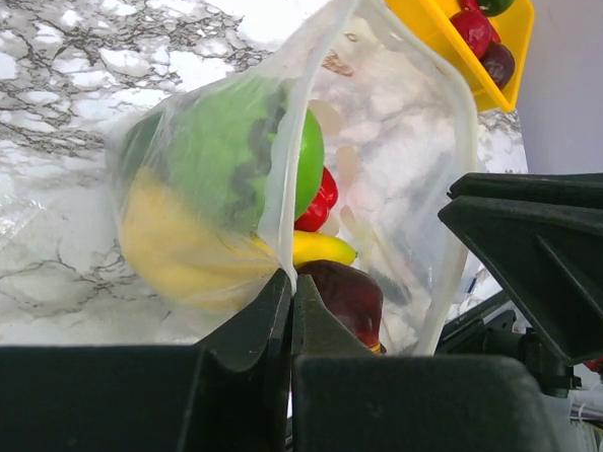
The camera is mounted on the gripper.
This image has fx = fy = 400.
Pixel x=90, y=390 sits 3 cm from the camera.
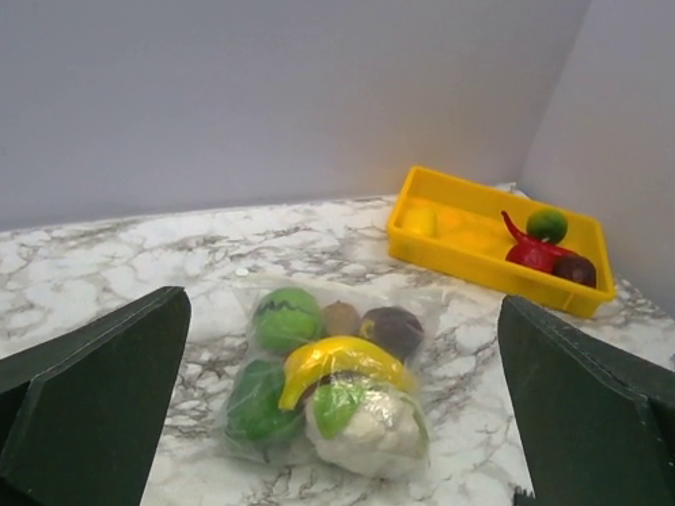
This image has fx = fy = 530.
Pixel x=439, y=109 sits 99 cm from the camera.
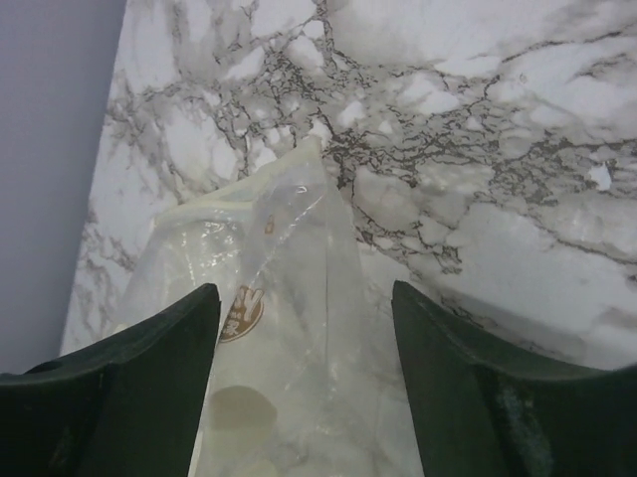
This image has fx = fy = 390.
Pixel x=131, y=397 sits 8 cm from the camera.
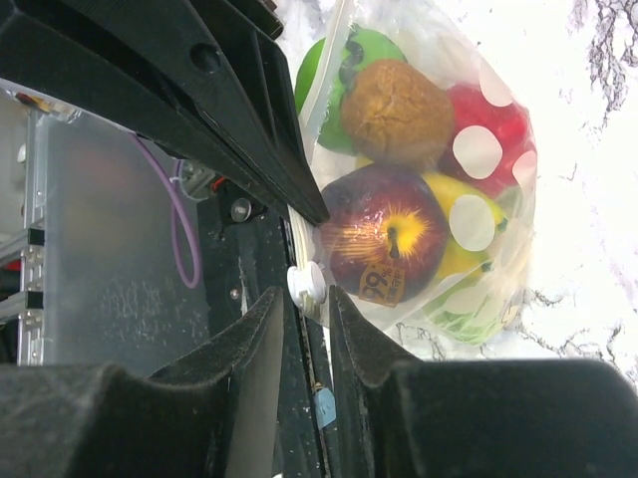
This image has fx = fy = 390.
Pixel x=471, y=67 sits 22 cm from the camera.
